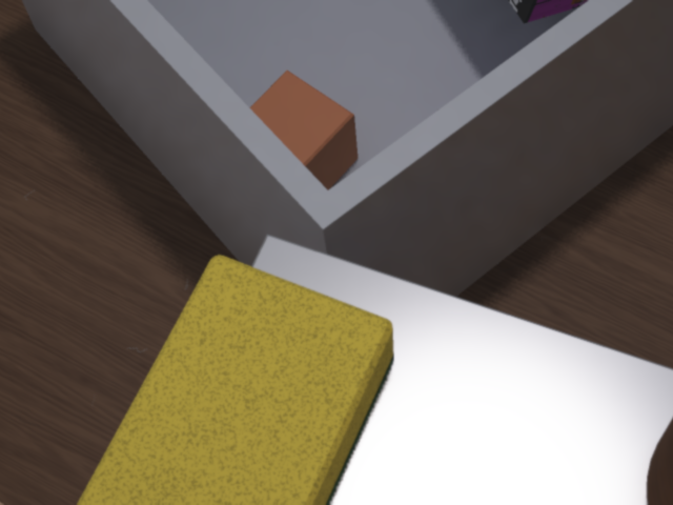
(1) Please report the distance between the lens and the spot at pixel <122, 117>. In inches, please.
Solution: about 26 in
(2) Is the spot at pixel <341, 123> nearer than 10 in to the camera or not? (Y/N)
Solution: N
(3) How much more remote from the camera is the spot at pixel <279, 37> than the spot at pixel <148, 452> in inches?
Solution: about 13 in
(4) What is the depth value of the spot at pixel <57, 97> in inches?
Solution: about 28 in
